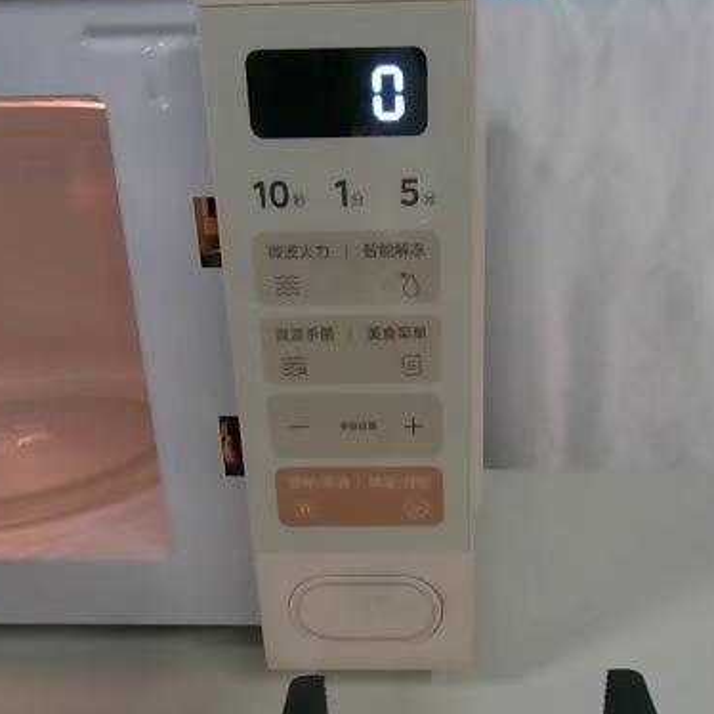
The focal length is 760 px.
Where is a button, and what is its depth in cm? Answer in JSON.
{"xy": [369, 611], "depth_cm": 28.3}
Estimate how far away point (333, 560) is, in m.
0.28
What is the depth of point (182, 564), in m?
0.30
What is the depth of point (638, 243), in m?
0.54
